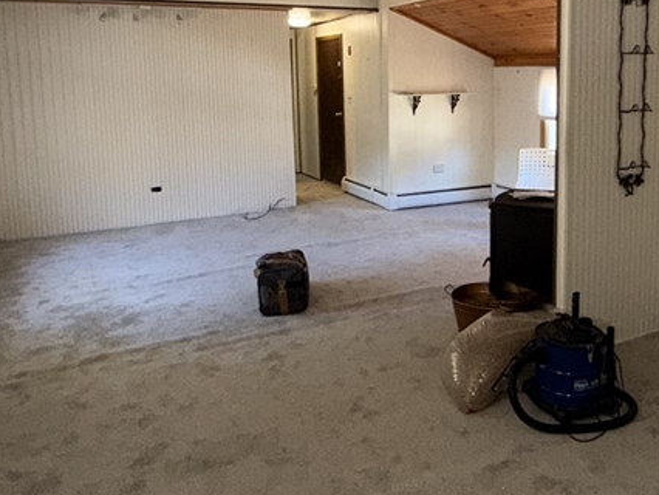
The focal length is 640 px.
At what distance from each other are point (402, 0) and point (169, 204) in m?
3.33

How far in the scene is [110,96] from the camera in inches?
264

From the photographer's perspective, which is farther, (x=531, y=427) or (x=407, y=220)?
(x=407, y=220)

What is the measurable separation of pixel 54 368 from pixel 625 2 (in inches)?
147

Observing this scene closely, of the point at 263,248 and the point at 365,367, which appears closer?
the point at 365,367

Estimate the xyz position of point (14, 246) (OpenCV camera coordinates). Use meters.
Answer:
(-2.88, -0.10, 6.55)

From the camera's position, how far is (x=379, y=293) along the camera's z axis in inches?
187

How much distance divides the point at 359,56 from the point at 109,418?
5.34m

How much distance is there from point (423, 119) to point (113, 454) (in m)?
5.08

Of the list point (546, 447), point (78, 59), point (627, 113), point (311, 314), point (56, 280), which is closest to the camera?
point (546, 447)

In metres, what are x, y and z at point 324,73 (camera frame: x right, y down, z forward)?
(-0.04, -2.46, 8.67)

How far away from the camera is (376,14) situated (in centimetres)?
689

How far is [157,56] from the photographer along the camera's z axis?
22.1ft

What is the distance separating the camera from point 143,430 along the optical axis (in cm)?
323

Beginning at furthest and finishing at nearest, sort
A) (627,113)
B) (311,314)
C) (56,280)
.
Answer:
(56,280), (311,314), (627,113)

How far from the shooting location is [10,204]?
263 inches

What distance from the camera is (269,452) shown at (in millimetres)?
2978

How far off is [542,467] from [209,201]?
5.31m

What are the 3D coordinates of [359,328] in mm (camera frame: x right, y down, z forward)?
(224, 469, 4160)

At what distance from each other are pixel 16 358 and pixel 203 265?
1.80 metres

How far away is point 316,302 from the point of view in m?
4.65

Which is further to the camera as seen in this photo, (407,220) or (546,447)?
(407,220)

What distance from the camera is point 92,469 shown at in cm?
298
